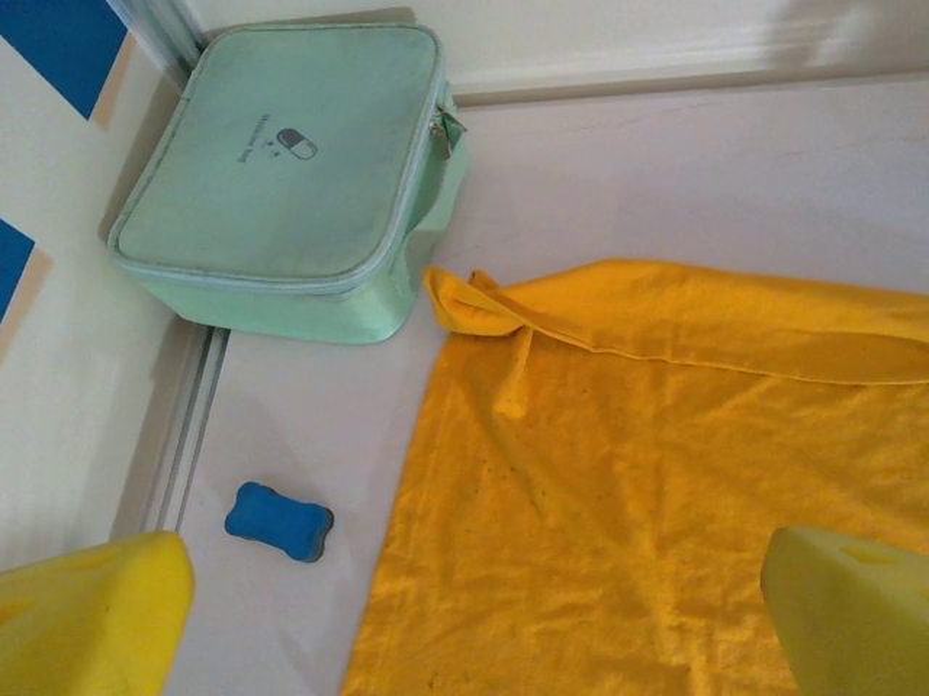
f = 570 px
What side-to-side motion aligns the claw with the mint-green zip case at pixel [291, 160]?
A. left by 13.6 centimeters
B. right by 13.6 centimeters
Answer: A. left by 13.6 centimeters
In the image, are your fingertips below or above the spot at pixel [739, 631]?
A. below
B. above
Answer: B. above
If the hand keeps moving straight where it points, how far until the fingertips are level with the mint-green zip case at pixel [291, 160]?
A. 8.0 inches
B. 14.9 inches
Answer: B. 14.9 inches
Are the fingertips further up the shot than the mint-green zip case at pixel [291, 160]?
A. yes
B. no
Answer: B. no
